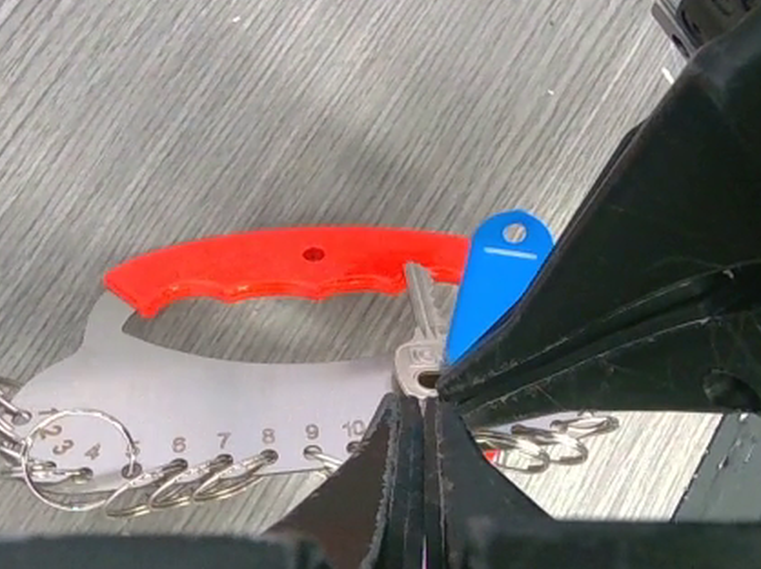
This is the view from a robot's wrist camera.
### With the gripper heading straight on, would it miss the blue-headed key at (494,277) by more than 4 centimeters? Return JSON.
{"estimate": false}

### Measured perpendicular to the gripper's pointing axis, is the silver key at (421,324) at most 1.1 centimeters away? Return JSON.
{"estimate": false}

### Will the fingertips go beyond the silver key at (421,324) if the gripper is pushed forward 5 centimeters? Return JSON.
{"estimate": true}

